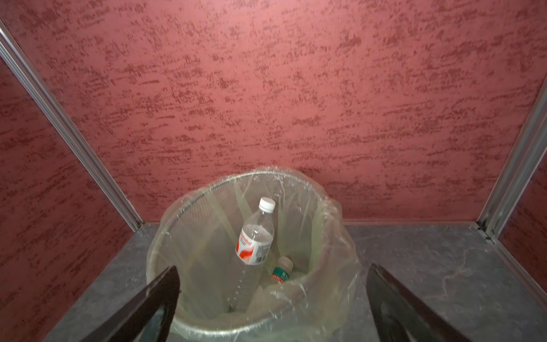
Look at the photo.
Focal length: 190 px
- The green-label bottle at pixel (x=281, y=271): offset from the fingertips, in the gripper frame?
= 3.0 cm to the right / 32.8 cm down / 24.2 cm forward
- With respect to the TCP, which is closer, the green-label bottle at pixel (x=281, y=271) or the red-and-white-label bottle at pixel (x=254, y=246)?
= red-and-white-label bottle
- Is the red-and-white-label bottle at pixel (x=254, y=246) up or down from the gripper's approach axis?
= down
